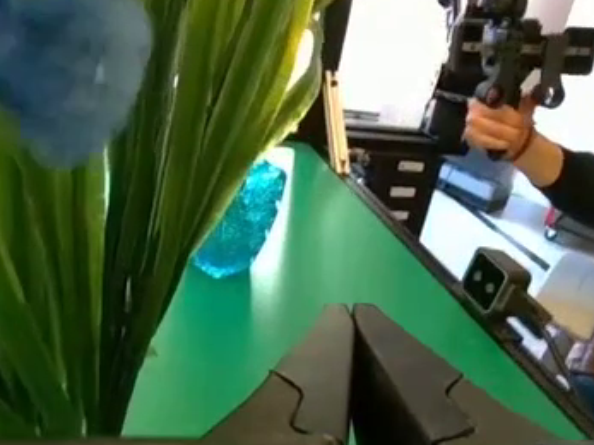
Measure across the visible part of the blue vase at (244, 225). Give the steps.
Actual size: about 11.0 cm
Endpoints: (212, 276), (280, 170)
Apparent size = sqrt((280 - 212)^2 + (276 - 170)^2) = 126 px
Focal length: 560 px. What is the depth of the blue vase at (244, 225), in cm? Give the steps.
Distance from the camera = focal length * actual size / apparent size = 560 * 11.0 / 126 = 48.9 cm
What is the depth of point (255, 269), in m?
0.50
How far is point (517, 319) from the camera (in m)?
0.47
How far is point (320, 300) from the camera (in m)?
0.47
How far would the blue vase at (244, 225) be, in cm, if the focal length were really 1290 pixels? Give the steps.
Distance from the camera = focal length * actual size / apparent size = 1290 * 11.0 / 126 = 112.6 cm
